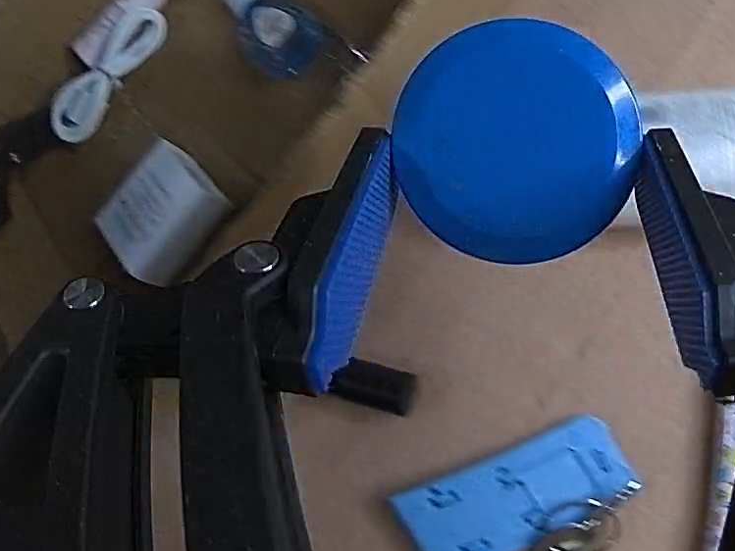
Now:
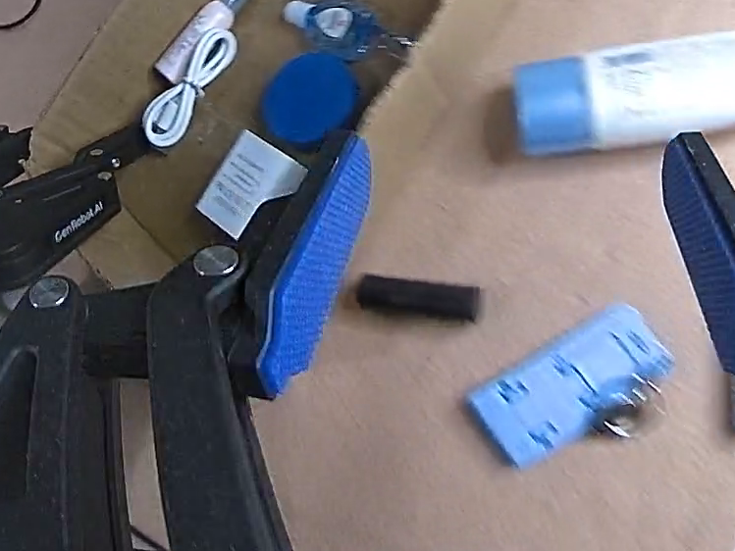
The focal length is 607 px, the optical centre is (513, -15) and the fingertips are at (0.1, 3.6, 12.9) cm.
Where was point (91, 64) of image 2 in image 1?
out of view
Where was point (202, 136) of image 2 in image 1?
[117, 134]
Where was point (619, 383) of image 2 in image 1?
[572, 505]
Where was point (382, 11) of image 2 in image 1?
[333, 11]
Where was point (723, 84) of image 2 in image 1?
out of view
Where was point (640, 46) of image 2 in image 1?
[650, 97]
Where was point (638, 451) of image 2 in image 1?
out of view
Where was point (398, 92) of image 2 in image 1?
[348, 112]
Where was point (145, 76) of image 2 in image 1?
[61, 55]
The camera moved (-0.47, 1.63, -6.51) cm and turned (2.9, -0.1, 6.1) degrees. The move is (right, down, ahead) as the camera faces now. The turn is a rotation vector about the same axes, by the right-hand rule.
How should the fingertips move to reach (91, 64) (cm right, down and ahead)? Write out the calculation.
Same point in image 1: out of view, so can't triangulate
Depth ≈ 26.4 cm
Right of the camera ≈ -22.4 cm
Down from the camera ≈ 4.2 cm
Offset = (right, down, depth) - fingertips = (-22.4, 4.2, 26.4) - (0.1, 3.6, 12.9) = (-22.5, 0.6, 13.5) cm
Between the fingers? no
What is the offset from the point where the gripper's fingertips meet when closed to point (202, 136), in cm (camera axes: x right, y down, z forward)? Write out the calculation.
Same point in image 1: (117, 134)
Lens distortion: too large to triangulate
Depth ≈ 28.8 cm
Right of the camera ≈ -16.7 cm
Down from the camera ≈ 8.1 cm
Offset = (right, down, depth) - fingertips = (-16.7, 8.1, 28.8) - (0.1, 3.6, 12.9) = (-16.8, 4.5, 15.9) cm
Between the fingers? no
